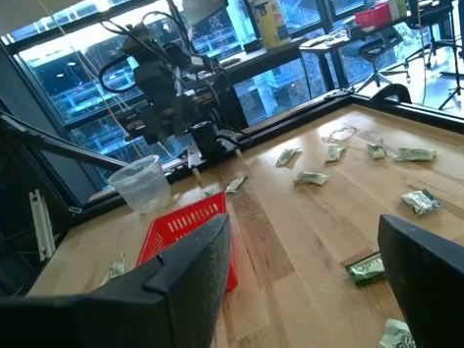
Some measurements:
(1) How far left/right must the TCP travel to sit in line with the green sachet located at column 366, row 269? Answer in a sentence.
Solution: In the left-right direction, the green sachet located at column 366, row 269 is displaced from the claw by 0.07m to the right.
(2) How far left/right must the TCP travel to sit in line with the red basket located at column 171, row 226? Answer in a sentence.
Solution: In the left-right direction, the red basket located at column 171, row 226 is displaced from the claw by 0.16m to the left.
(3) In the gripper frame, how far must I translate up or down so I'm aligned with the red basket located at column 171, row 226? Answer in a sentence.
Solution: In the end effector frame, the vertical misalignment between the approach axis and the red basket located at column 171, row 226 is 0.18m down.
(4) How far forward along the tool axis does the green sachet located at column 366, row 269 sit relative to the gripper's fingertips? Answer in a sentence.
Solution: The forward offset of the green sachet located at column 366, row 269 from the gripper's fingertips along the approach axis is 0.16m.
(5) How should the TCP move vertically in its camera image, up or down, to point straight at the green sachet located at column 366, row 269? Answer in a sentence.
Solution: Pointing the TCP at the green sachet located at column 366, row 269 means moving it in the image down.
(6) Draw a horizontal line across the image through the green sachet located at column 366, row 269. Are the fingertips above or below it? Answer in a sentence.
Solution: In the image, the fingertips are above the green sachet located at column 366, row 269.
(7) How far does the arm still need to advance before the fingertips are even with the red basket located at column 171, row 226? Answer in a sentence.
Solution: The red basket located at column 171, row 226 lies ahead of the gripper tips, along the gripper axis, by 0.30m.
